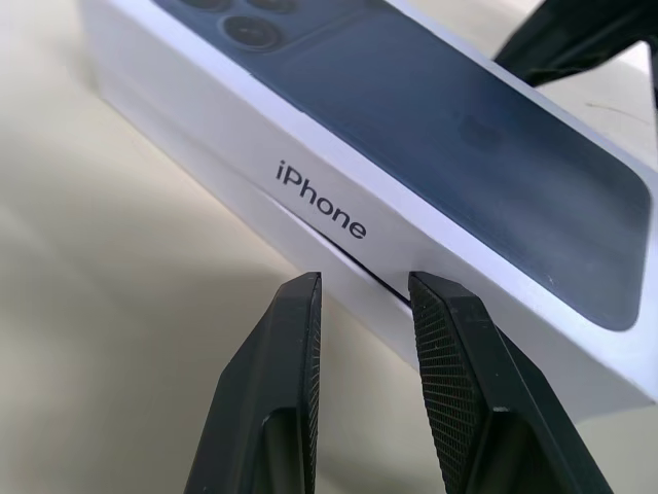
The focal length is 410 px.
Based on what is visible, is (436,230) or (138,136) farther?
(138,136)

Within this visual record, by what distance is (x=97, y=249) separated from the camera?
4.32 inches

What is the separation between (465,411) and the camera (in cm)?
6.3

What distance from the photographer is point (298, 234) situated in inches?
4.55

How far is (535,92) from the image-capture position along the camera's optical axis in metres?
0.14

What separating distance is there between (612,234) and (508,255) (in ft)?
0.12

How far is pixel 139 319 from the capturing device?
0.10m

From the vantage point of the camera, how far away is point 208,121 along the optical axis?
109mm

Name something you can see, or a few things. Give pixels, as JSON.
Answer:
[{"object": "white box", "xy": [326, 271]}]

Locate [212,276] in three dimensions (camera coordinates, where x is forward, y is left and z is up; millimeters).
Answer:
(118, 35, -8)

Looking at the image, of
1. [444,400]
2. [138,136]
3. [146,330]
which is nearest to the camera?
[444,400]

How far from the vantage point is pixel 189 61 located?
0.10 m

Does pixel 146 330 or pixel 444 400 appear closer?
pixel 444 400

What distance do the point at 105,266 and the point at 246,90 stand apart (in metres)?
0.06

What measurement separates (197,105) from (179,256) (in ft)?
0.14

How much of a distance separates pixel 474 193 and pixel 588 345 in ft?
0.14

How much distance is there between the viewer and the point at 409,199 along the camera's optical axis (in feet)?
0.30

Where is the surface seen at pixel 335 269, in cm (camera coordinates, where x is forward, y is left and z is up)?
(11.5, -0.1, -0.6)
